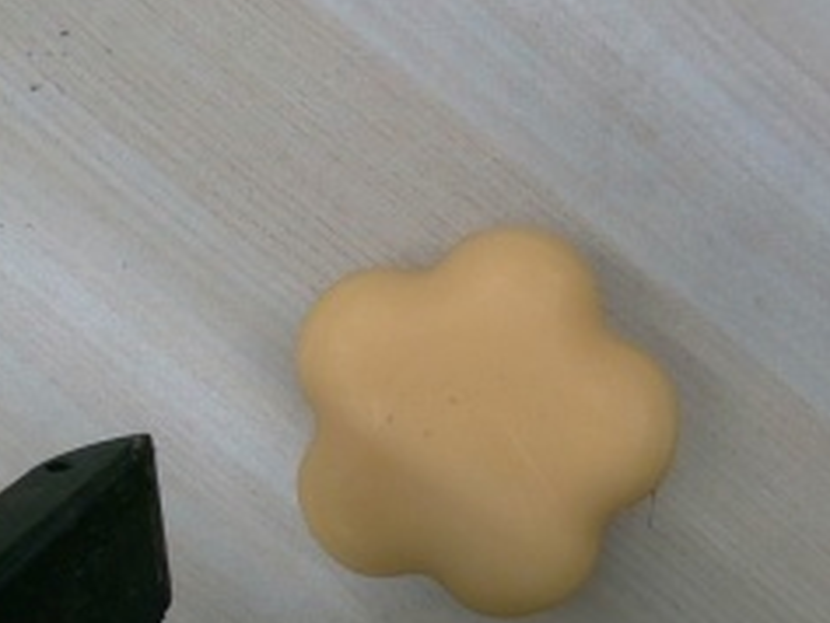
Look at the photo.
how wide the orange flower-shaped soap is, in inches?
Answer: approximately 2.2 in
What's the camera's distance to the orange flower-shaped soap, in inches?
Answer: approximately 4.6 in
